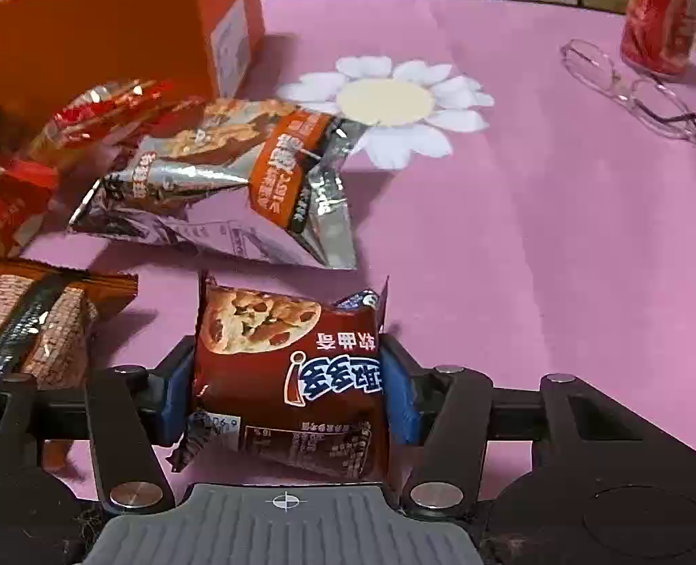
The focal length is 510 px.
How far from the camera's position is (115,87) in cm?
19.0

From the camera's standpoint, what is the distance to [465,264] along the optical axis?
20.9 cm

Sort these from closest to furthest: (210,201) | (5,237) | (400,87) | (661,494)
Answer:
(661,494)
(210,201)
(5,237)
(400,87)

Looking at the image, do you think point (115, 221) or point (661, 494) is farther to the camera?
point (115, 221)

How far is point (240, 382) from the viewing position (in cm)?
11.5

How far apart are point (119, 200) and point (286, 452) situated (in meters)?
0.122

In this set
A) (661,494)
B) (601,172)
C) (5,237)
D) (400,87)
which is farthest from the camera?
(400,87)

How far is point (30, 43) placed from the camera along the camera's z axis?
21.5 centimetres

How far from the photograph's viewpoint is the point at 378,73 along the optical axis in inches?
12.92

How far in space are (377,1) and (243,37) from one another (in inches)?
7.96

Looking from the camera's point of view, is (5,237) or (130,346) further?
(5,237)

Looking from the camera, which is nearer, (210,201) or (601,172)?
(210,201)

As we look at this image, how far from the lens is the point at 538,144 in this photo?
0.884 ft

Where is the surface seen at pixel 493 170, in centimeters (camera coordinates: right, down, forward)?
(7.6, -5.6, 25.2)

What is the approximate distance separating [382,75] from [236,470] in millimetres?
278

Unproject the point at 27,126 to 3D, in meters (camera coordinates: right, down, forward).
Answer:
(-0.194, -0.093, 0.256)

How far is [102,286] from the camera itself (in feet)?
0.555

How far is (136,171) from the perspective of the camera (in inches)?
7.00

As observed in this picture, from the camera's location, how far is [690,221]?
0.743ft

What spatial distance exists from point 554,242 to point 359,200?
9.2 cm

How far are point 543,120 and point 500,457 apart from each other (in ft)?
0.715

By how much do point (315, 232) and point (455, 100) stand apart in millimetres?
179

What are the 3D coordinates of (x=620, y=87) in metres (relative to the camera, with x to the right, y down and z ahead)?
(0.210, -0.140, 0.326)
